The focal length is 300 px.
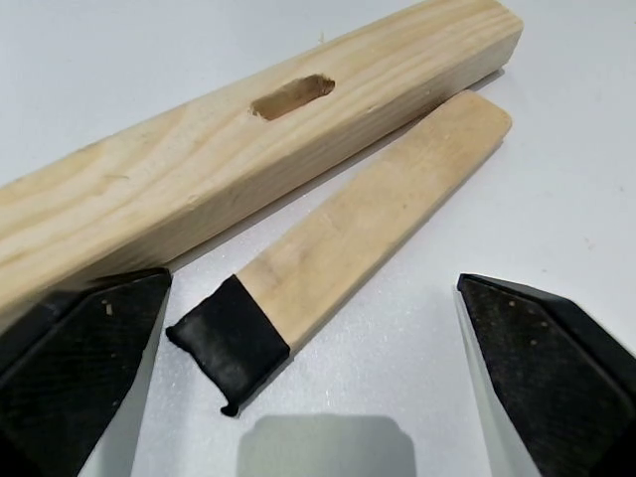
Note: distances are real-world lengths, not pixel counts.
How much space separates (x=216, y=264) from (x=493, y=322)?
0.281ft

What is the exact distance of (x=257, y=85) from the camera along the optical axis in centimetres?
10.1

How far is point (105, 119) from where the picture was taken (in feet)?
0.41

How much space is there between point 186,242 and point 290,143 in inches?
1.79

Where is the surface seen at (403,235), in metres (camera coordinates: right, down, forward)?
(0.029, -0.007, 0.099)

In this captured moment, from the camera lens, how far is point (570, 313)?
0.206 ft

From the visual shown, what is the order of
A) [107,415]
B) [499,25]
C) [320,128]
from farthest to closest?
1. [499,25]
2. [320,128]
3. [107,415]

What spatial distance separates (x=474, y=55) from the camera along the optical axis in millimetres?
118

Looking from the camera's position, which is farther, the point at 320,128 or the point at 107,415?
the point at 320,128

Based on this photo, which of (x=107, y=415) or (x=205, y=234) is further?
(x=205, y=234)

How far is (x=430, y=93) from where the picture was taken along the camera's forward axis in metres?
0.12

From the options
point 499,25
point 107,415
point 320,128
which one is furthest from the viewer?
point 499,25

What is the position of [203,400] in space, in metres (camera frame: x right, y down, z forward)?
(-0.033, 0.041, 0.087)

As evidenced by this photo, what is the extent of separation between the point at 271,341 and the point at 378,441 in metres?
0.04

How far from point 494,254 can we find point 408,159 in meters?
0.05

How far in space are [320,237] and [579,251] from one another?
100 millimetres

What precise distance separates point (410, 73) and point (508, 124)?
0.151 feet

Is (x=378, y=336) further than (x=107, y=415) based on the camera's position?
Yes

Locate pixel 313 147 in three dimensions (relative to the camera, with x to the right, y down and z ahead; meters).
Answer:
(-0.001, -0.036, 0.098)

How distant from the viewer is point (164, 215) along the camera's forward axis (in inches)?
3.20

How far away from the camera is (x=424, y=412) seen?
8.9cm

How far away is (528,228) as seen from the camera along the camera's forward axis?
11.7cm

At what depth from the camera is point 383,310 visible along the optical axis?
0.10m
